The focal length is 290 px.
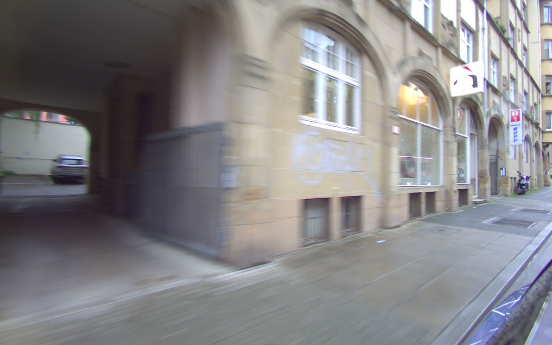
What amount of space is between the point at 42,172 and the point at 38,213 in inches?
717

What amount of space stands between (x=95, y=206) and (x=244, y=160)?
7996 millimetres

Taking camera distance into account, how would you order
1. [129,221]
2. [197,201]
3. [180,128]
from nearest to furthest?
[197,201], [180,128], [129,221]

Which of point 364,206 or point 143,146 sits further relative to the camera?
point 364,206

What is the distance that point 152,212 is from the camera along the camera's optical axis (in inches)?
228

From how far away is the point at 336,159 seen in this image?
19.4 ft

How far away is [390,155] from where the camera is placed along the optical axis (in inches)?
280

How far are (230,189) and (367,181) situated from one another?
12.3 ft

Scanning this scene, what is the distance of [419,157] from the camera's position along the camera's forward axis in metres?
10.8

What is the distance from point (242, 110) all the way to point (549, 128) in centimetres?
3325

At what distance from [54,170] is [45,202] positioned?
1081 cm

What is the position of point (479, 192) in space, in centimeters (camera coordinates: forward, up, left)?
(1294, -100, -941)

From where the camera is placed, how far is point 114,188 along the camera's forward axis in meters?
8.76

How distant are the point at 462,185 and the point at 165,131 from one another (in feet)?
35.9

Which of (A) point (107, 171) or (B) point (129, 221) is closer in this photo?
(B) point (129, 221)

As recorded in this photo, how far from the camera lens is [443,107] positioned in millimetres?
10052

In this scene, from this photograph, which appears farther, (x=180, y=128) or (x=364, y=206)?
(x=364, y=206)

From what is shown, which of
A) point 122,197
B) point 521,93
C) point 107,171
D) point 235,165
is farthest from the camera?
point 521,93

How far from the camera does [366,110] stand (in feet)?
22.0

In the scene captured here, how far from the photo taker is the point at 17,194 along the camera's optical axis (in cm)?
1342

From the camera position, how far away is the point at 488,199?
12601 millimetres

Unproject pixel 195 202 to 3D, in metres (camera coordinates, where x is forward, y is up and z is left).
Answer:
(4.78, -0.54, 1.28)

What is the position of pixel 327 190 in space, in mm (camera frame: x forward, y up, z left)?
(5719, -410, -1113)
